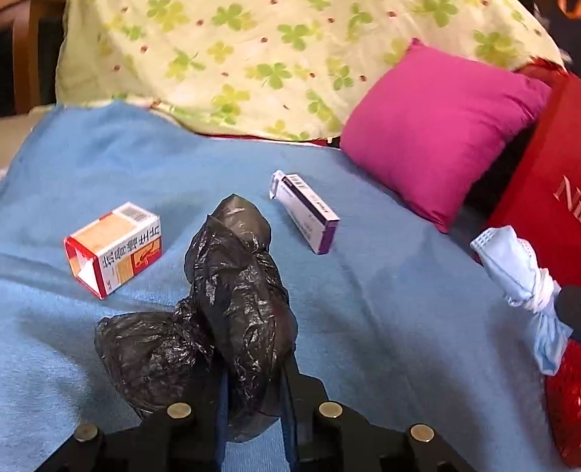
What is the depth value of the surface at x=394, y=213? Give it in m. Somewhere near 0.463 m.
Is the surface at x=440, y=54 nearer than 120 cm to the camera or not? yes
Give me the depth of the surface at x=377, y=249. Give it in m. About 0.359 m from the camera.
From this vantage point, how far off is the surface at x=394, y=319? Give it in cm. Maybe 26.7 cm.
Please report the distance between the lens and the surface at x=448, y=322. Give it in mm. Around 281 mm.
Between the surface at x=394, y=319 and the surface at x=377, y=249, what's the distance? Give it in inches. About 4.4 in.
